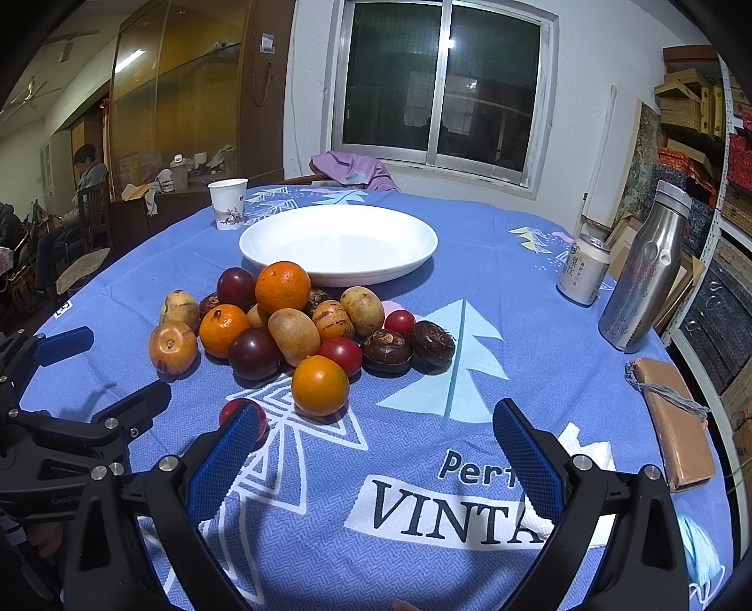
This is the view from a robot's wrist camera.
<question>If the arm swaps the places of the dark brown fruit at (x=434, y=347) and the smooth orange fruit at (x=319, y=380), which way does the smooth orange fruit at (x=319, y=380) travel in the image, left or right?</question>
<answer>right</answer>
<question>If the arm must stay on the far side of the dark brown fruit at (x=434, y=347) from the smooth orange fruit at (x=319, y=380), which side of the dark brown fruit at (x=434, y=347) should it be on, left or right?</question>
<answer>right</answer>
